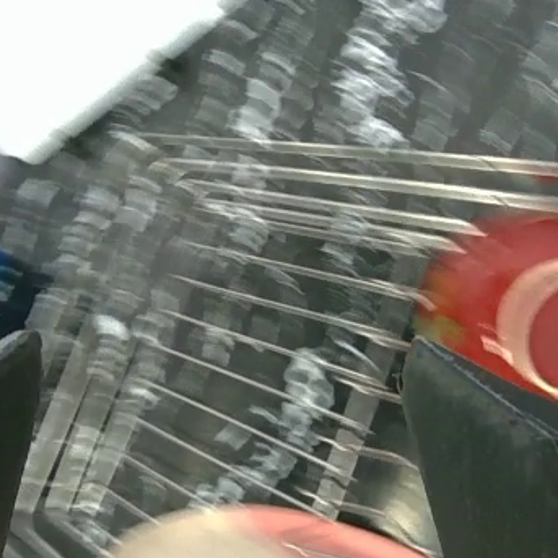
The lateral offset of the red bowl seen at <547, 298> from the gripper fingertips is 14 centimetres right.
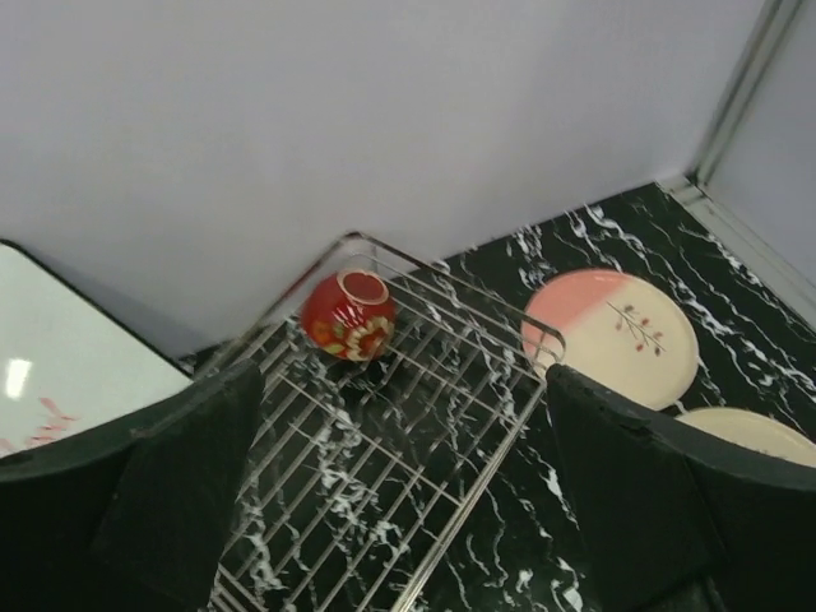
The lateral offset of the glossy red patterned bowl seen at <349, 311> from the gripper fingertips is 7 centimetres left.
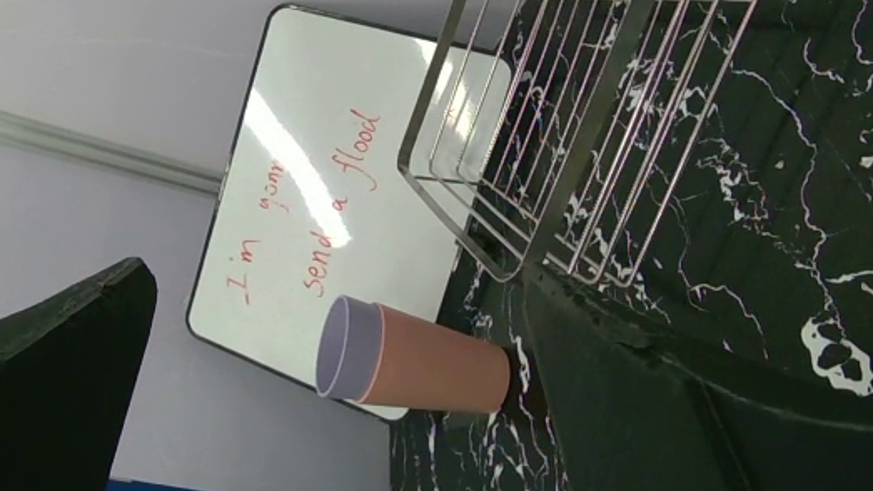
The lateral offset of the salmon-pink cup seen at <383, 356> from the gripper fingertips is 3 centimetres right.
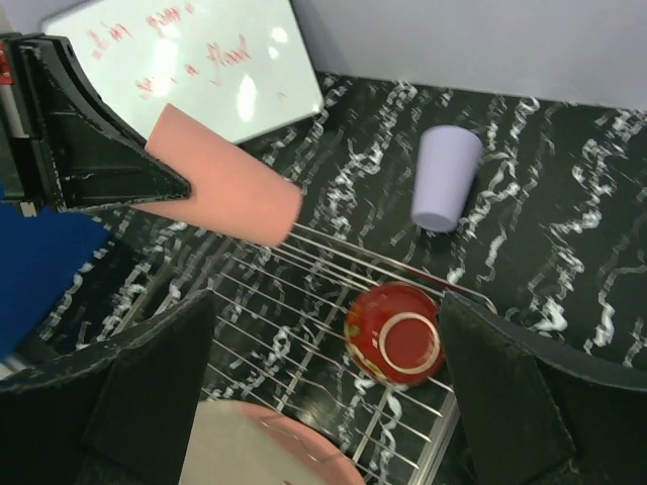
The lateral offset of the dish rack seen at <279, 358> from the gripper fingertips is 6 centimetres left.
